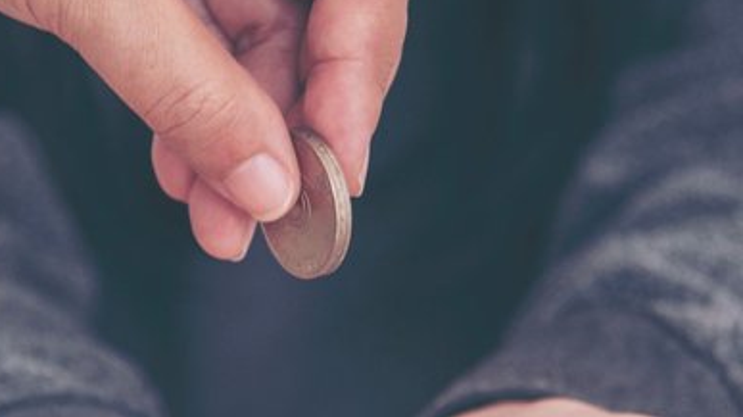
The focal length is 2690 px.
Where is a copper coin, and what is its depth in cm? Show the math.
Location: (313, 214)
Edge pixels: (306, 277), (321, 139)
Apparent size = √((321 − 306)² + (277 − 139)²) = 139 px
Physical size ≈ 2.5 cm
Depth = focal length × physical size / apparent size = 2690 × 2.5 / 139 = 48.4 cm
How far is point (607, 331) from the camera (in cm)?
57.4
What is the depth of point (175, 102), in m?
0.464
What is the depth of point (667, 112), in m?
0.658
